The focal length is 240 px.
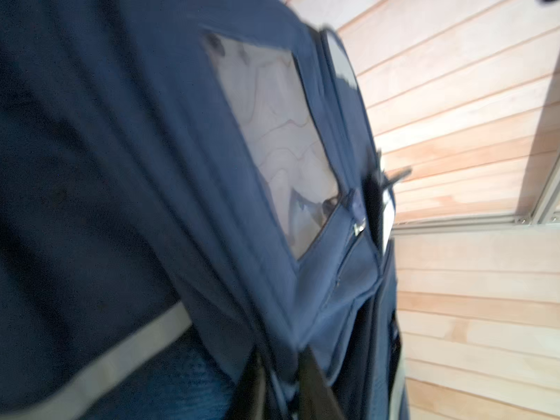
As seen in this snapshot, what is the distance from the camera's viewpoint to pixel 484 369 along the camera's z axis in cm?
62.8

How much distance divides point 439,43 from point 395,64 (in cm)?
5.4

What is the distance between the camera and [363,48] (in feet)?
1.100

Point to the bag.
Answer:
[97, 163]

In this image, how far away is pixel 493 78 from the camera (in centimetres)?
35.3

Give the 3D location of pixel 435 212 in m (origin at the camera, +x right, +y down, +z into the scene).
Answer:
(0.499, 0.009, 0.749)

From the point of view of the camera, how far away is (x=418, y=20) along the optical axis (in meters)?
0.299

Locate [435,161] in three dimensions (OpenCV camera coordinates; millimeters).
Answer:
(355, -103, 535)

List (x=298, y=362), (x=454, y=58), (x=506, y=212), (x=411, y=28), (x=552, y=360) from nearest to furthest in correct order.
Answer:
(x=298, y=362), (x=411, y=28), (x=454, y=58), (x=552, y=360), (x=506, y=212)

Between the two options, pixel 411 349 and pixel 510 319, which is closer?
pixel 510 319

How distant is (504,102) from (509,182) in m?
0.285

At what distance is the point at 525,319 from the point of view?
0.617 metres

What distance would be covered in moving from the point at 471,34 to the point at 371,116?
0.163m

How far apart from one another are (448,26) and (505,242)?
672 millimetres

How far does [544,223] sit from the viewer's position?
0.633 meters

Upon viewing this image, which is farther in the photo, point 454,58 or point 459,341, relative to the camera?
point 459,341

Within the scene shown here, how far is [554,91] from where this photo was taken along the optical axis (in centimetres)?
36.1

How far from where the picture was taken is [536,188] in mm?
571
